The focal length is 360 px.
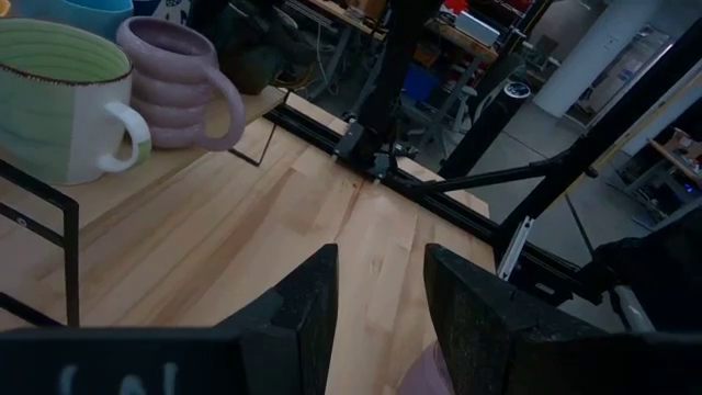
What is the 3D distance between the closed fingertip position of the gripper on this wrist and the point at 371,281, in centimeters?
47.4

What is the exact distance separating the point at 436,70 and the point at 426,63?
11.1cm

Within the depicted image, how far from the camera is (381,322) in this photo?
0.519m

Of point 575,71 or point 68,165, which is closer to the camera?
point 68,165

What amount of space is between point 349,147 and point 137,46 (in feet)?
1.682

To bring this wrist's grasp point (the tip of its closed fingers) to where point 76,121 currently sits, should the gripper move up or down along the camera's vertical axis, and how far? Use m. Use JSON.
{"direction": "up", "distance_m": 0.073}

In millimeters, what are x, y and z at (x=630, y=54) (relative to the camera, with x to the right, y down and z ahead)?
(3698, -1958, 4694)

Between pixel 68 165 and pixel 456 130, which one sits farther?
pixel 456 130

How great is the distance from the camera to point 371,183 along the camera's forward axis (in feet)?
2.566

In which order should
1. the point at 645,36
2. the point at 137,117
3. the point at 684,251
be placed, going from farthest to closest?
the point at 645,36 > the point at 684,251 > the point at 137,117

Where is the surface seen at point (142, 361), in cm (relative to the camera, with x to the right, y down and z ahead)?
(-2.1, 1.6, 3.5)

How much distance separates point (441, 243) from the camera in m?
0.737

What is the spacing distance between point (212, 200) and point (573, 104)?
232.12 inches

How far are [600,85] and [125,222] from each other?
6120 mm

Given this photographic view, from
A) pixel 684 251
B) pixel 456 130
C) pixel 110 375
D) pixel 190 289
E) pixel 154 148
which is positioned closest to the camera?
pixel 110 375

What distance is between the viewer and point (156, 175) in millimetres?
338

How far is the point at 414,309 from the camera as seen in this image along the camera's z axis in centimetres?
56.4

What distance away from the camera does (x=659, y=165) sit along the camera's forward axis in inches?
175.46

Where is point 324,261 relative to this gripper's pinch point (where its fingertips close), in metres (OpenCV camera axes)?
(-0.018, -0.004, -0.018)

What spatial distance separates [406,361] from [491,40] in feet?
8.544

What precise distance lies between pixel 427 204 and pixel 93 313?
24.78 inches

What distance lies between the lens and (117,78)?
24.7 centimetres

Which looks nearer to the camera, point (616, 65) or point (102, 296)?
point (102, 296)

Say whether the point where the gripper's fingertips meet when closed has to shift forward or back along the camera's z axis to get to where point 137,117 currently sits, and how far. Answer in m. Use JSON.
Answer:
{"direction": "forward", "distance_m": 0.146}

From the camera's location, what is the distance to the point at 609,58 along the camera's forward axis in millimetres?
4753

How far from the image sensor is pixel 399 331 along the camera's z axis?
52.0 centimetres

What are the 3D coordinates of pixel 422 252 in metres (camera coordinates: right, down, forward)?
(0.134, 0.100, 0.683)
